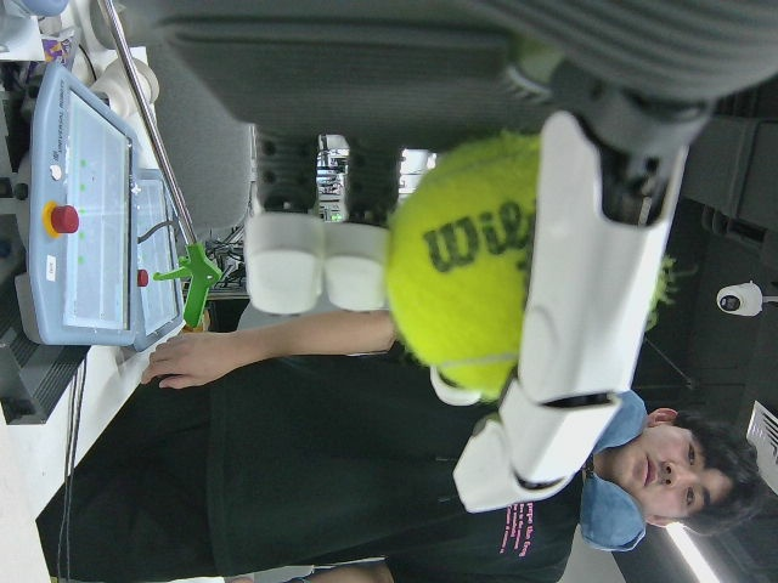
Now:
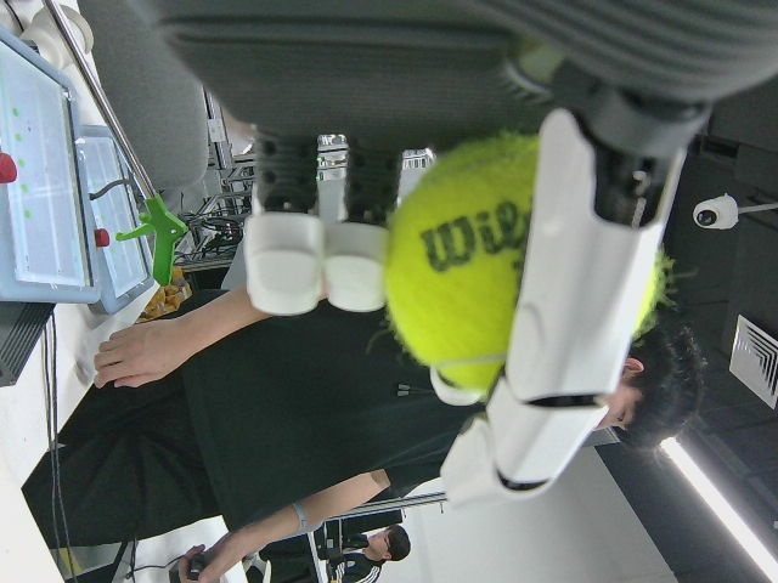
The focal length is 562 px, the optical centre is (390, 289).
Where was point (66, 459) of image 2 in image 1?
[75, 491]
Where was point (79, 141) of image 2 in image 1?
[135, 189]
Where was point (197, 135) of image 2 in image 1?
[241, 180]
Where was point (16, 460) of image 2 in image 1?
[32, 496]
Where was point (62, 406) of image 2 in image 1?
[83, 440]
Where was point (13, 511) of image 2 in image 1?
[28, 555]
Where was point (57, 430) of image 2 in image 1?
[74, 465]
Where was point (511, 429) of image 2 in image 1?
on the gripper
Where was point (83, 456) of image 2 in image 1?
[92, 489]
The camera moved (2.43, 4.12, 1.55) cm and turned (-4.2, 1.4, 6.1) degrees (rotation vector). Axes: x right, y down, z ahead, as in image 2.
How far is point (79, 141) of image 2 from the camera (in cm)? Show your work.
Match in image 1: (135, 189)
Lens distortion: small
Without the rotation = (135, 189) rotated by (4.2, -1.4, -6.1) degrees = (103, 174)
Parallax in y = 174 − 141 = 33 px
Pixels from centre = 174 − 289 = -115 px
Depth = (focal length × move down − pixels from centre × move ahead) / parallax = (562 × 4.12 − (-115) × 1.55) / 33 = (2315.44 − (-178.25)) / 33 = 2493.69 / 33 = 75.6 cm
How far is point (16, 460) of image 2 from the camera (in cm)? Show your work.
Match in image 1: (32, 496)
Lens distortion: small
Without the rotation = (32, 496) rotated by (4.2, -1.4, -6.1) degrees = (44, 490)
Parallax in y = 490 − 460 = 30 px
Pixels from centre = 490 − 289 = 201 px
Depth = (focal length × move down − pixels from centre × move ahead) / parallax = (562 × 4.12 − 201 × 1.55) / 30 = (2315.44 − 311.55) / 30 = 2003.89 / 30 = 66.8 cm
